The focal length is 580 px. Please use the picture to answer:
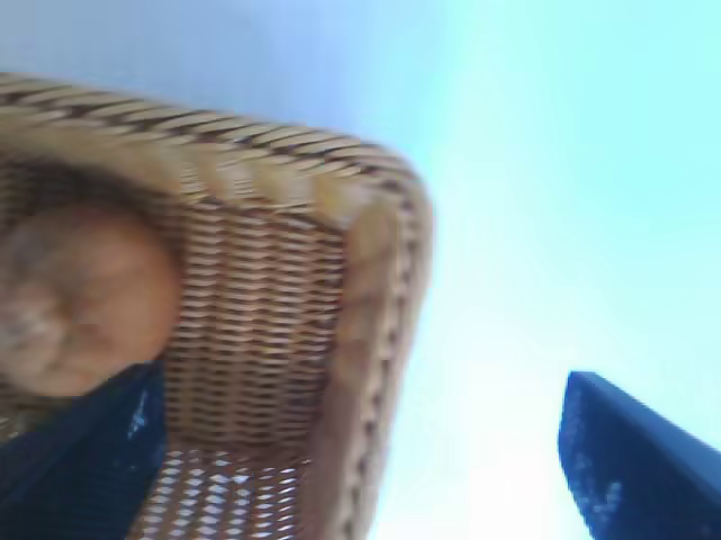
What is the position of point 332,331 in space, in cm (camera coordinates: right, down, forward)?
(-1.6, 3.7, 28.9)

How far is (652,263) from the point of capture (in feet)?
0.956

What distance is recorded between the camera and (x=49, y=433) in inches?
3.48

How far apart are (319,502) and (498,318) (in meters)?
0.123

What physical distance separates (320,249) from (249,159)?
0.299 feet

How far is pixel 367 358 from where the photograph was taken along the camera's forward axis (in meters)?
0.222

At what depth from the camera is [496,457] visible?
0.982 ft

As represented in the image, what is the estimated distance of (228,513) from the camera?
267mm

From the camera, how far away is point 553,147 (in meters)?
0.286

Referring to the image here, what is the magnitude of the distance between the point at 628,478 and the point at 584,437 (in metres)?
0.015

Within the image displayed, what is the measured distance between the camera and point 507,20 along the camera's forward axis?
0.280 meters

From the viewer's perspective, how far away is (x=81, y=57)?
279 millimetres

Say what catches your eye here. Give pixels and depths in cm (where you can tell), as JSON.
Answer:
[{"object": "orange", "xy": [80, 298], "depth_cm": 23.1}, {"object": "basket", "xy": [372, 259]}]

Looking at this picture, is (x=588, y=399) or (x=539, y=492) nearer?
(x=588, y=399)

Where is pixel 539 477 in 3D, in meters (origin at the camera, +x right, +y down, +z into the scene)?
(0.090, 0.114, 0.300)

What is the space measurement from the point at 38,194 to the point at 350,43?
16.7 centimetres

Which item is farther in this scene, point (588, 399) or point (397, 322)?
point (397, 322)

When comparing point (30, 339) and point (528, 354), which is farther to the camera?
point (528, 354)
